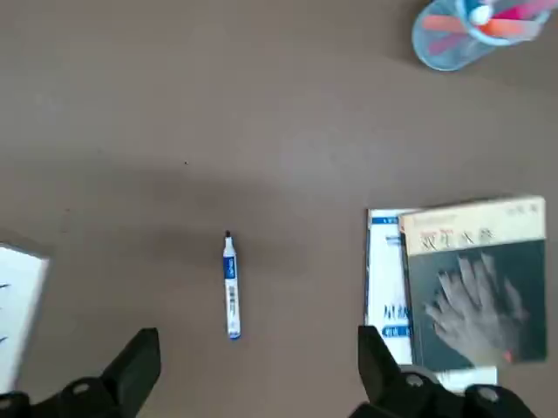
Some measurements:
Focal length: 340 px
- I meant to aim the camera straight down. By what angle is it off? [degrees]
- 6°
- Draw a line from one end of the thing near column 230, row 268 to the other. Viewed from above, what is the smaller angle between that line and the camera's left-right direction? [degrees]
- 89°
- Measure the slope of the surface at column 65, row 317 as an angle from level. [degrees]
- 0°
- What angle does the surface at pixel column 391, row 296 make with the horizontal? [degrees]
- 3°
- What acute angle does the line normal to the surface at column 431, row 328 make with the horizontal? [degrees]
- 85°
